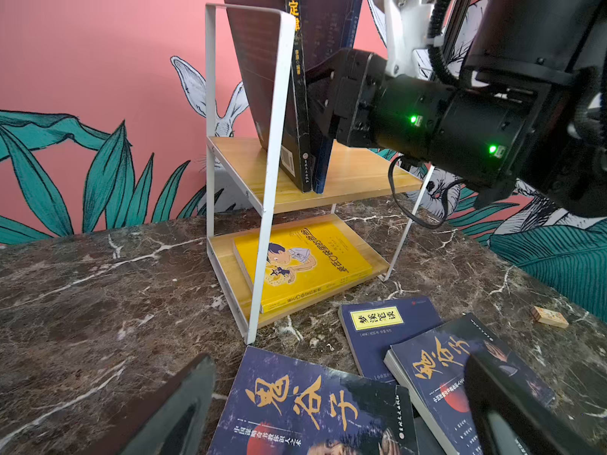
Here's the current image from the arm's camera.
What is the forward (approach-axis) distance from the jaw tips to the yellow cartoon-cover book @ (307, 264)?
30.0 cm from the fingertips.
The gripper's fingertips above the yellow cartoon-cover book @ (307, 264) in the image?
No.
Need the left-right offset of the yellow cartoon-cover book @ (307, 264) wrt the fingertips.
It comes to 4.5 cm to the left.
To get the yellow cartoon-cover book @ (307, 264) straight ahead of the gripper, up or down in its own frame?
It's down.
